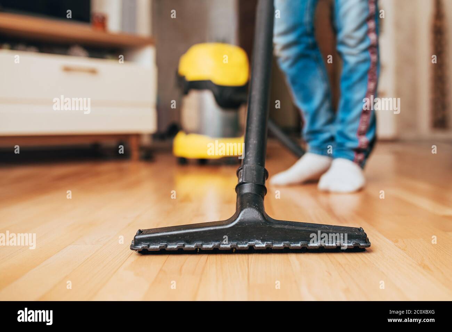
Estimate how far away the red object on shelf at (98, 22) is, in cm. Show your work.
Edges: (98, 12), (98, 29)
Actual size ≈ 8.9 cm
Size in the image = 29 − 12 = 17 px
Focal length ≈ 390 px
Distance from the camera = focal length × actual size ÷ size in the image = 390 × 8.9 ÷ 17 = 204.2 cm
